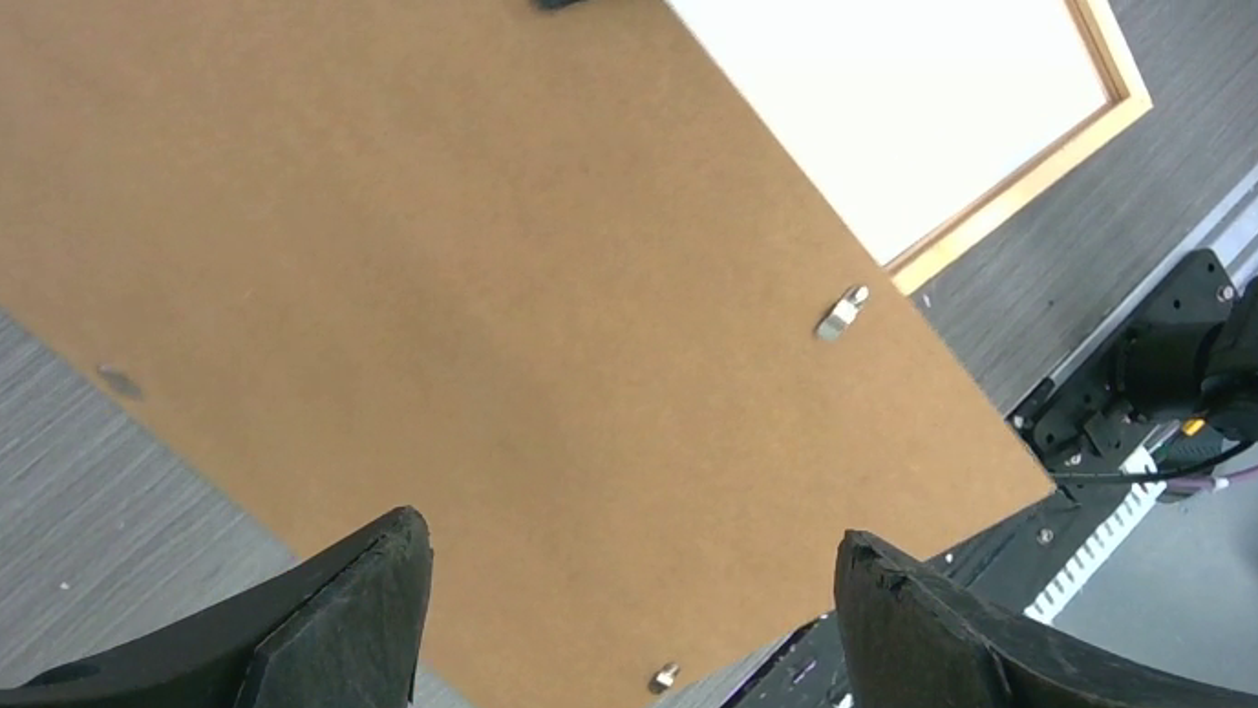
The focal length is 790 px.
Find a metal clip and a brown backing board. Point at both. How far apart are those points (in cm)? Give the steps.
Metal clip: pixel (843, 311), depth ≈ 28.0 cm
Brown backing board: pixel (500, 269), depth ≈ 29.6 cm
Difference across the image ≈ 12.6 cm
Depth difference = 29.6 - 28.0 = 1.6 cm
Total distance = sqrt(difference across the image^2 + depth difference^2) = sqrt(12.6^2 + 1.6^2) = 12.7 cm
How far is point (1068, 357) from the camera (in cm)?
53.4
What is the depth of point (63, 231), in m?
0.323
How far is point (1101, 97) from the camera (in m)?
0.523
